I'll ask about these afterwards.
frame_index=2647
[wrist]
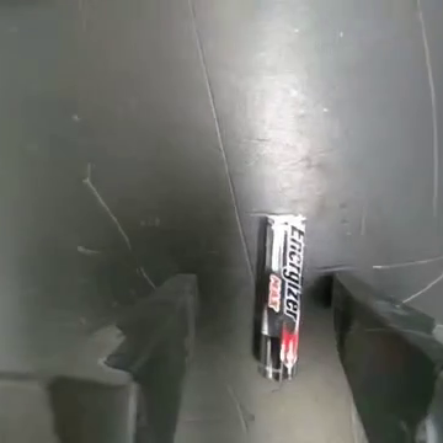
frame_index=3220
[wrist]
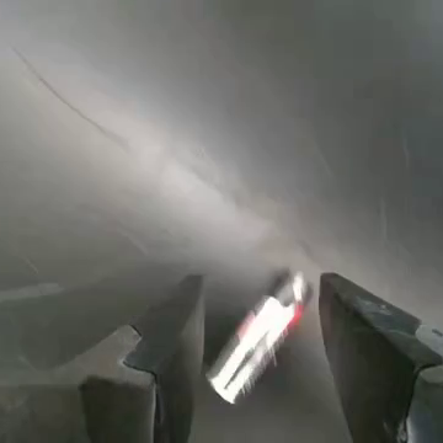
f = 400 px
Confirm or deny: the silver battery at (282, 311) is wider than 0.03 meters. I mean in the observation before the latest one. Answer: no
